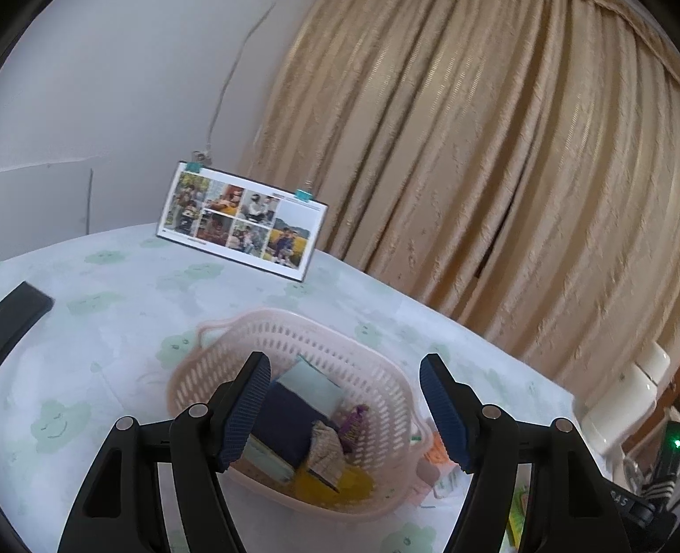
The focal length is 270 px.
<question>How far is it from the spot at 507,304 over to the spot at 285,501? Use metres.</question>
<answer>They're about 0.881 m apart.</answer>
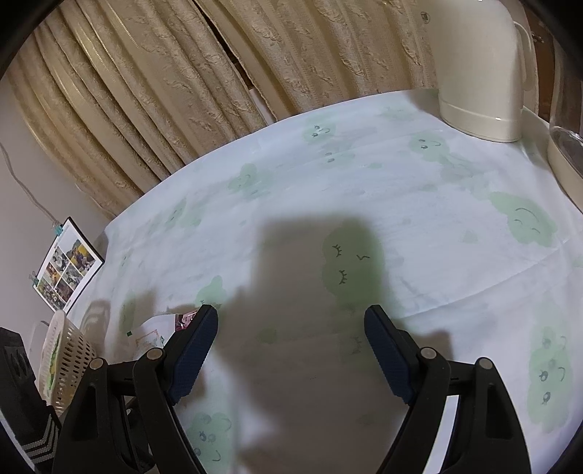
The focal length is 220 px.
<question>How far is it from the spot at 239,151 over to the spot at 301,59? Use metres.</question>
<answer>They're about 0.520 m apart.</answer>
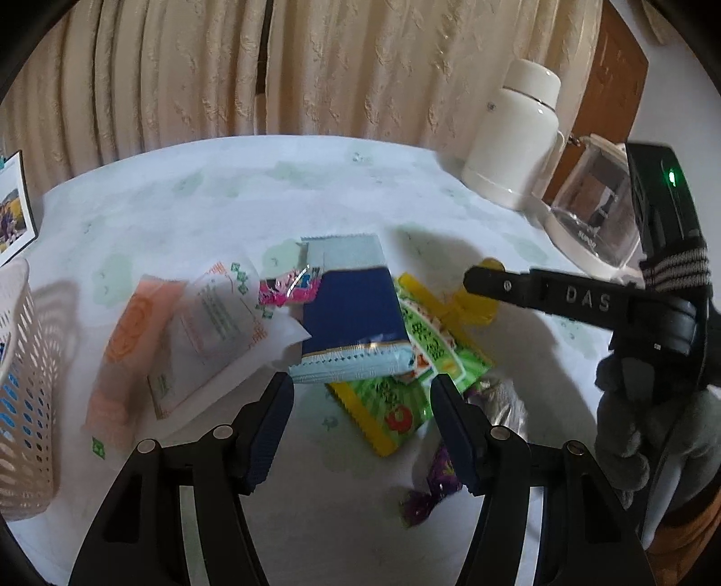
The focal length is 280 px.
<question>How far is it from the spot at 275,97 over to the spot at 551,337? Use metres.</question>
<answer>They're about 0.856 m apart.</answer>
